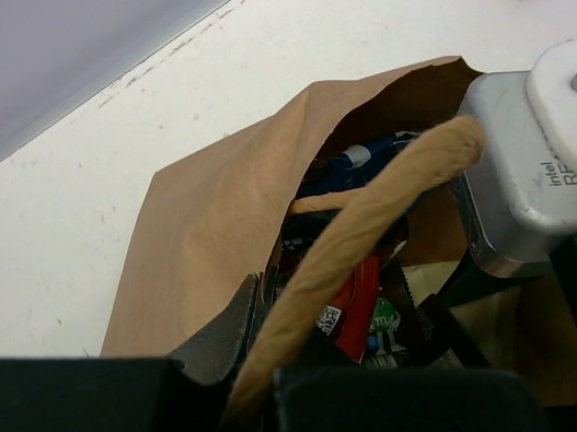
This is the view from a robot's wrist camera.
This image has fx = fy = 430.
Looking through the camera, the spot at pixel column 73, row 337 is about 0.440 metres away.
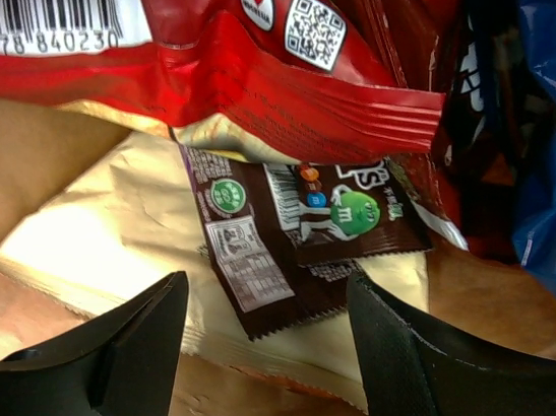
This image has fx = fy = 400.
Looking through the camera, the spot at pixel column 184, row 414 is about 0.149 metres away.
